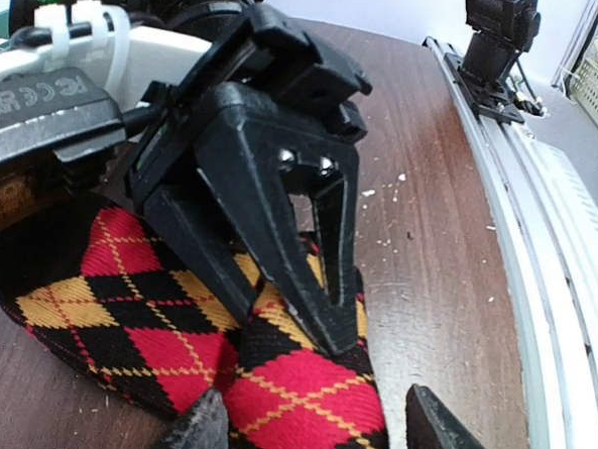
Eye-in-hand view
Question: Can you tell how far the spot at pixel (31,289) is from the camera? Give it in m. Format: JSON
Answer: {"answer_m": 0.115}

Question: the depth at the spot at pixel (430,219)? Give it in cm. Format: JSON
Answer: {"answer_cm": 19.3}

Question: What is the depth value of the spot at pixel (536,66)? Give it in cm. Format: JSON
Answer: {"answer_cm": 49.5}

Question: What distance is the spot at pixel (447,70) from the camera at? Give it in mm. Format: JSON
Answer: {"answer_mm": 401}

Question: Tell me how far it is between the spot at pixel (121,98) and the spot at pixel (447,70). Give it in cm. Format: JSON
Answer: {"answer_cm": 43.7}

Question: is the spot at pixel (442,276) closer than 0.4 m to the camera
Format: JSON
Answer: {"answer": true}

